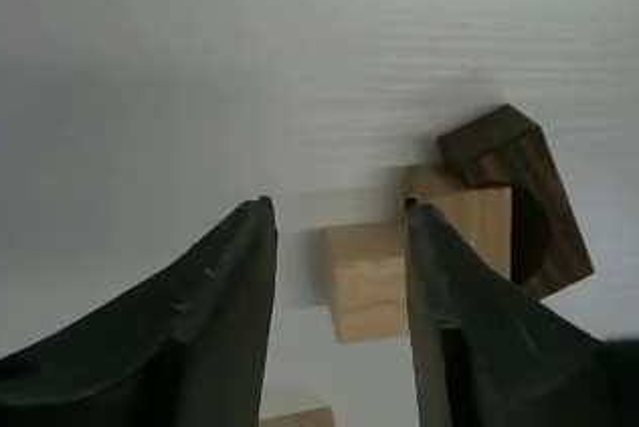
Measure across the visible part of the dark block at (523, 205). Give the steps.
Real size: about 6.4 cm
Edges: (479, 117), (563, 286)
Size in the image = sqrt((563 - 479)^2 + (286 - 117)^2) = 189 px
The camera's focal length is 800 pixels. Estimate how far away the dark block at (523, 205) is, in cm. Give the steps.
Depth = focal length * real size / size in the image = 800 * 6.4 / 189 = 27.1 cm
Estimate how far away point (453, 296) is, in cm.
9.5
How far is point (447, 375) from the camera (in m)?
0.071
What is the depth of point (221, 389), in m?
0.094
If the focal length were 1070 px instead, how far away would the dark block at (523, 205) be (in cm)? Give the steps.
Depth = focal length * real size / size in the image = 1070 * 6.4 / 189 = 36.2 cm
